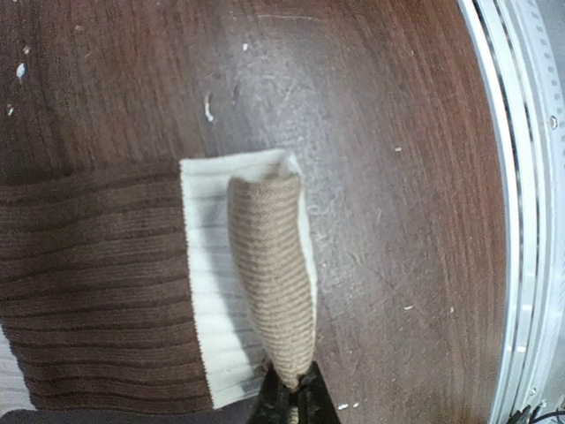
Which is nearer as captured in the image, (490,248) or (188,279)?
(188,279)

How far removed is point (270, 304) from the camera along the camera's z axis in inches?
2.70

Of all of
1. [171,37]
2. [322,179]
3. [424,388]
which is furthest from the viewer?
[424,388]

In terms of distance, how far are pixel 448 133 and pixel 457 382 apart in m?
0.145

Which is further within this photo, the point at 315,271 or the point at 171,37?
the point at 315,271

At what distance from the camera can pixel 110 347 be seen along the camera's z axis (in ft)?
0.244

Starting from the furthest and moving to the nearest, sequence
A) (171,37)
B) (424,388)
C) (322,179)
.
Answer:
(424,388), (322,179), (171,37)

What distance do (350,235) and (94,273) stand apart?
81 mm

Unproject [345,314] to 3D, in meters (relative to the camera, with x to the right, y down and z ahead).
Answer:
(0.020, 0.034, 0.103)

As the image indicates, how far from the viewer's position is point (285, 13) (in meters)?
0.081

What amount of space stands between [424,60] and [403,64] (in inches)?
0.53

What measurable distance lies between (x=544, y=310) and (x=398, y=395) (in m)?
0.174

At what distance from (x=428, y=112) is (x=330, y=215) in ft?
0.201

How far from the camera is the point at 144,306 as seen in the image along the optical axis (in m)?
0.077

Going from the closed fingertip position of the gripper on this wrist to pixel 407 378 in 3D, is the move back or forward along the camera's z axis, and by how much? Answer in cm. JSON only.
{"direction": "forward", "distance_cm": 3.1}

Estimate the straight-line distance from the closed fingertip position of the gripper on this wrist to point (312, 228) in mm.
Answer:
51

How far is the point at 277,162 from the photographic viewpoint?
0.086 metres

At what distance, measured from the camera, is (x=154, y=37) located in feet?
0.223

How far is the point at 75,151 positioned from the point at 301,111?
0.067 m

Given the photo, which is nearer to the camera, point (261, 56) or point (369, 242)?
point (261, 56)

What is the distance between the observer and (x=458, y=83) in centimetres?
11.2

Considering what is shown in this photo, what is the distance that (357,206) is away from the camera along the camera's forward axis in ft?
0.324

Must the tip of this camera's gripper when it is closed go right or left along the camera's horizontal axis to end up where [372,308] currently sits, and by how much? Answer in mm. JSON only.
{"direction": "right", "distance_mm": 31}

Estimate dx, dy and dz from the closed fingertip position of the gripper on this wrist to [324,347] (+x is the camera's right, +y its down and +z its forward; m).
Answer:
(0.011, -0.007, 0.009)

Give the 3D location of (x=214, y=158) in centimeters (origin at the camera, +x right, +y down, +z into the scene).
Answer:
(-2.1, -1.7, 8.0)

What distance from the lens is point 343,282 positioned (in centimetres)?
10.1

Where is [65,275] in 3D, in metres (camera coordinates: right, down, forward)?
(-0.064, 0.015, 0.067)
